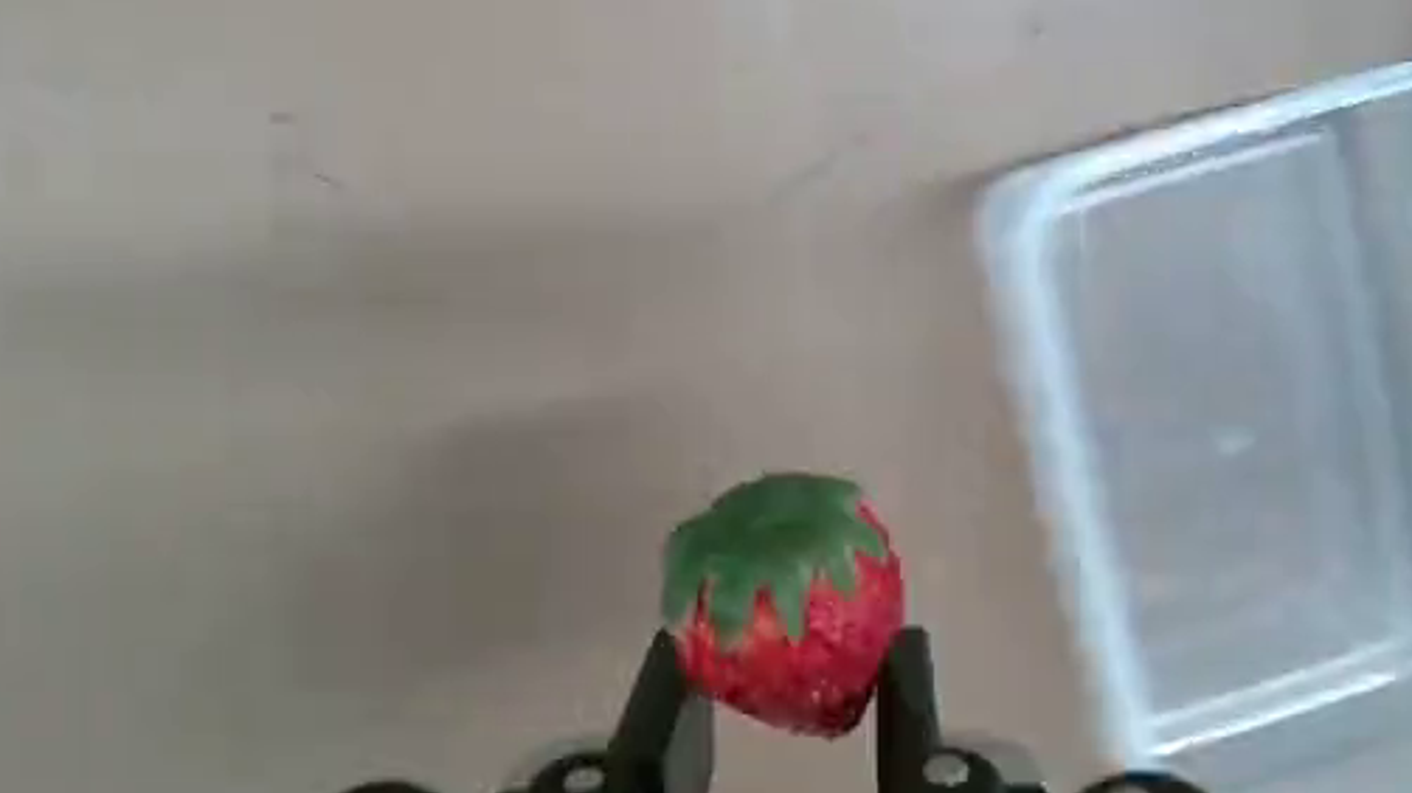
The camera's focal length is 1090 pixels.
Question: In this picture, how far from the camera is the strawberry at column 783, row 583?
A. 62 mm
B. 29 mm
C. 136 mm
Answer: C.

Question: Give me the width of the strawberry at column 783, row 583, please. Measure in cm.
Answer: 3.1 cm

